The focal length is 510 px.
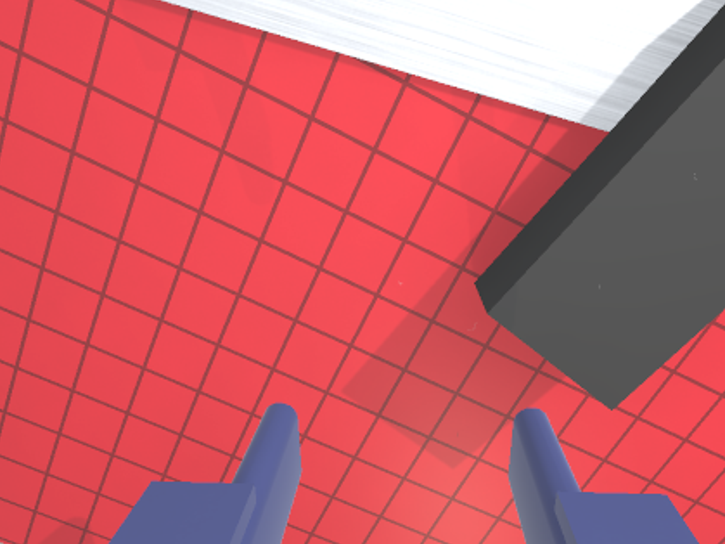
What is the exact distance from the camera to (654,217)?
4.76 inches

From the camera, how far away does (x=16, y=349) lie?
17.6cm

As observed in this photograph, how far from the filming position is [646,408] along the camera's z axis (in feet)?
0.542

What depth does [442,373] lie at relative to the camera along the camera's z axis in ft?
0.547

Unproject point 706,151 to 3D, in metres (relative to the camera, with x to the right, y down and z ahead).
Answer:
(0.079, -0.027, 0.116)

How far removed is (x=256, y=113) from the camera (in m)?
0.147

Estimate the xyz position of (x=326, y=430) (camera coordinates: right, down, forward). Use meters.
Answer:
(-0.012, 0.055, 0.177)

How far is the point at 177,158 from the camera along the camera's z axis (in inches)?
6.01

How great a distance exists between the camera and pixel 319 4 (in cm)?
13.7

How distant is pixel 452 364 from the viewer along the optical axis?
0.543ft

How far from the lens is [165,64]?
0.145 metres

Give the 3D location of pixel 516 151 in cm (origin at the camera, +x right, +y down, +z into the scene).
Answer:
(4.4, -3.4, 14.5)
